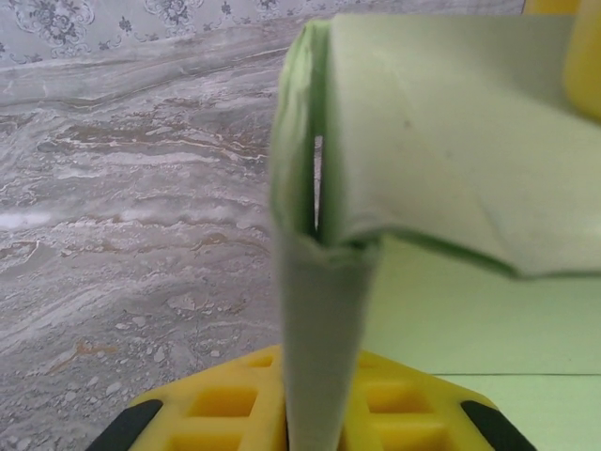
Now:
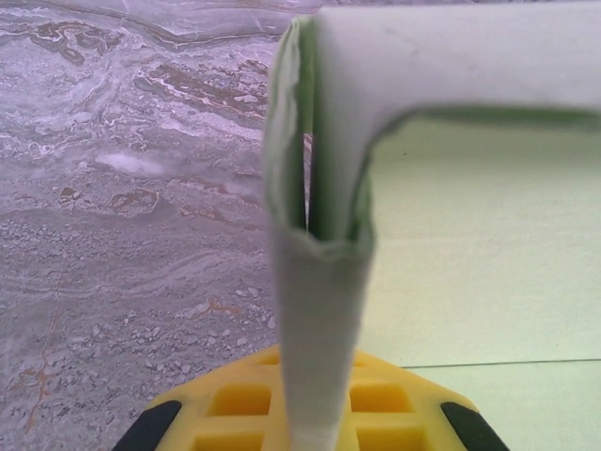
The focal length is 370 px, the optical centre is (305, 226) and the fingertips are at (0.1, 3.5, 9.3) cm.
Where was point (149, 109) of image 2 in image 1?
[48, 166]
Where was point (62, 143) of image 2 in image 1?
out of view
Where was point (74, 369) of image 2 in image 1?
out of view
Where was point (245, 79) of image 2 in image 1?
[160, 115]
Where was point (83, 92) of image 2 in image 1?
out of view
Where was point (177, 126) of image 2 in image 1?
[77, 173]
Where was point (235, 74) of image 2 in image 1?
[150, 114]
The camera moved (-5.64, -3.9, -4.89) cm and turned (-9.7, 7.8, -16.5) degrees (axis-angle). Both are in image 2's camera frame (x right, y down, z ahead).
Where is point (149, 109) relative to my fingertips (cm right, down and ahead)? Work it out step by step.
Match in image 1: (48, 166)
Lens distortion: small
Without the rotation = (48, 166) rotated by (9.7, -7.8, 16.5) degrees = (-11, -5)
Disparity in x = -11 - 149 = -160 px
Pixels from centre = -11 - 305 = -316 px
Depth = (focal length * move right - pixels from centre * move ahead) / disparity = (370 * (-5.64) - (-316) * (-4.89)) / (-160) = (-2086.8 - 1545.24) / (-160) = -3632.04 / (-160) = 22.7 cm
Right of the camera = (x - centre x) * depth / focal length = (149 - 305) * 22.7 / 370 = -9.6 cm
Down from the camera = (y - centre y) * depth / focal length = (109 - 226) * 22.7 / 370 = -7.2 cm
Offset = (right, down, depth) - fingertips = (-9.6, -7.2, 22.7) - (0.1, 3.5, 9.3) = (-9.7, -10.7, 13.4) cm
Would closing now pinch that exact spot? no
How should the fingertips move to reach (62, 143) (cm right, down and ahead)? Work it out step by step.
Match in image 1: out of view, so can't triangulate
Depth by eye ≈ 19.1 cm
Right of the camera ≈ -12.7 cm
Down from the camera ≈ -4.3 cm
Offset = (right, down, depth) - fingertips = (-12.7, -4.3, 19.1) - (0.1, 3.5, 9.3) = (-12.8, -7.8, 9.8) cm
Would closing now pinch that exact spot? no
